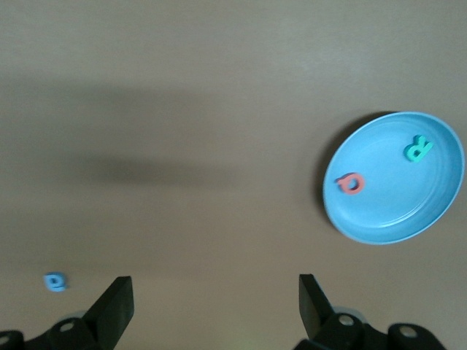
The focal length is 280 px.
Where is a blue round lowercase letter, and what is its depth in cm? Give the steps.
Position in the image: (55, 281)
Edges: (44, 282), (66, 282)
Apparent span = 66 - 44 = 22 px
Physical span ≈ 3.2 cm
Depth = focal length × physical span / apparent span = 280 × 3.2 / 22 = 40.7 cm
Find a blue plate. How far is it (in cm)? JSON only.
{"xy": [387, 211], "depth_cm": 42.6}
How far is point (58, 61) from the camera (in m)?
0.341
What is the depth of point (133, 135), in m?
0.375
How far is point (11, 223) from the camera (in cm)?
40.9
